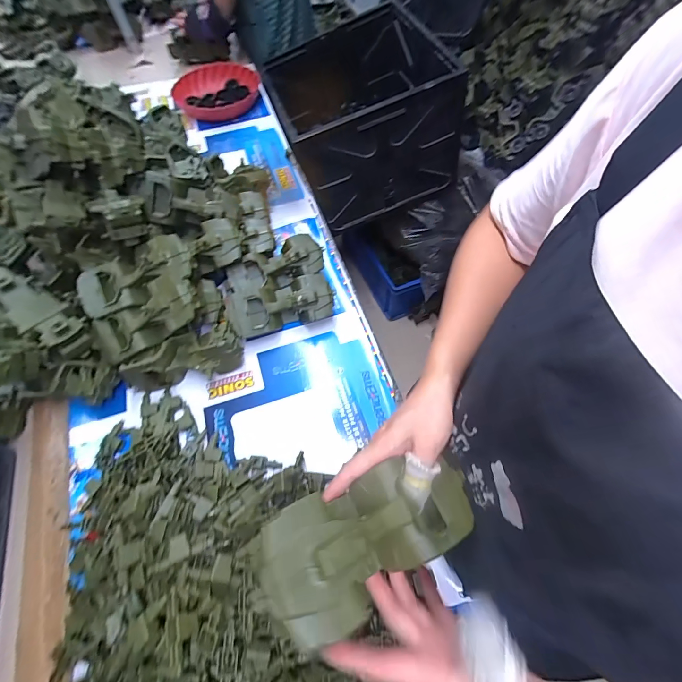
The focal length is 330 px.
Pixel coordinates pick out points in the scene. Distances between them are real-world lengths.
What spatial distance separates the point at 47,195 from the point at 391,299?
106.5cm

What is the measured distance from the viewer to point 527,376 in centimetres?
19.4

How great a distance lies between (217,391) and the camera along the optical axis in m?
0.551

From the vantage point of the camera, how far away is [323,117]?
3.726ft

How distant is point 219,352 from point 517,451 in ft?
1.419

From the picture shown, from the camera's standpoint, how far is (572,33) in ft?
2.816

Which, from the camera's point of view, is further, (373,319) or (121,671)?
(373,319)

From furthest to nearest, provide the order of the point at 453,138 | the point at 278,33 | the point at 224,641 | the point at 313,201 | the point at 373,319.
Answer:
the point at 373,319
the point at 278,33
the point at 453,138
the point at 313,201
the point at 224,641

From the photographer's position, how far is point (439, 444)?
270 millimetres

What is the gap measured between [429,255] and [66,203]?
37.78 inches

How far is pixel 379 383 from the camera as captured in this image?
0.550 meters

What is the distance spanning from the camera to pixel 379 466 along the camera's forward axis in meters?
0.278

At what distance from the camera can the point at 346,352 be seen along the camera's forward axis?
0.580 m

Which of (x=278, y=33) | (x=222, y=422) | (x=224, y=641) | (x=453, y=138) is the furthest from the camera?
(x=278, y=33)

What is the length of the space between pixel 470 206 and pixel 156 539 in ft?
3.879

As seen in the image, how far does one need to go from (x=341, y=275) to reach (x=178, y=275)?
292mm

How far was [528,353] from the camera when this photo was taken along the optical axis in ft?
0.632

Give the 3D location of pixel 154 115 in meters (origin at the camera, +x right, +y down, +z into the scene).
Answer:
(-0.391, -0.472, 0.700)

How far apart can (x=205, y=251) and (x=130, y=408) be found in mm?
283

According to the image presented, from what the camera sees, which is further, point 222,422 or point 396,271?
point 396,271

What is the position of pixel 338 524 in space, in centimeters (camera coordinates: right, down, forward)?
(-0.2, 12.4, 22.6)

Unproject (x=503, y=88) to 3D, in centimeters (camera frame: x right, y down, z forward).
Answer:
(50.9, -79.2, 104.6)
